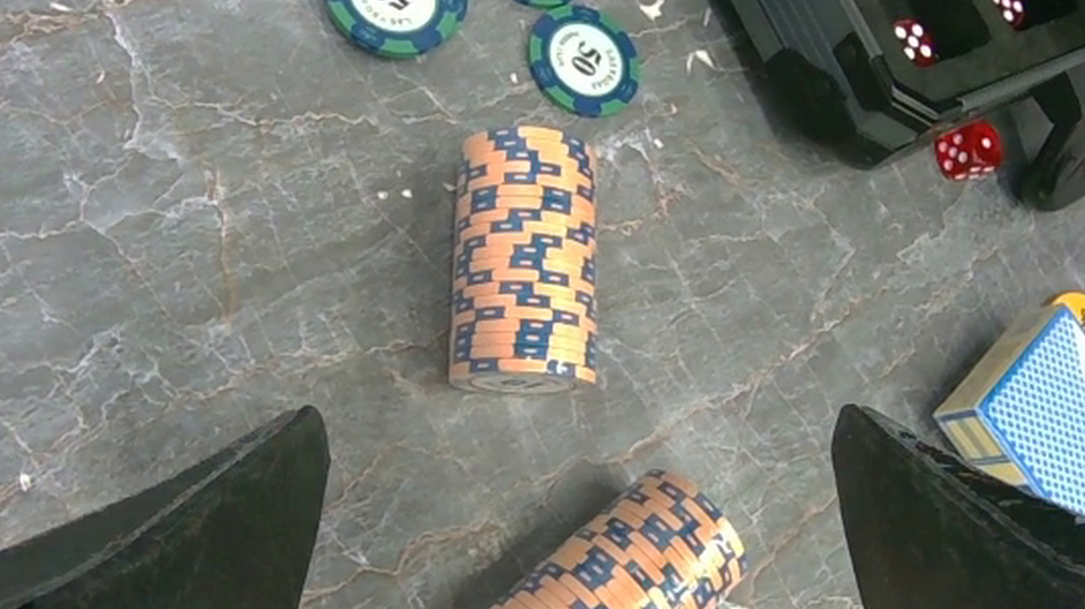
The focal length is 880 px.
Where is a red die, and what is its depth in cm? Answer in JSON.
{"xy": [980, 151], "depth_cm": 34.3}
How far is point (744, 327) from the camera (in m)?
0.296
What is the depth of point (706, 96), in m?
0.313
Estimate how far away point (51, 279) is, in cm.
21.7
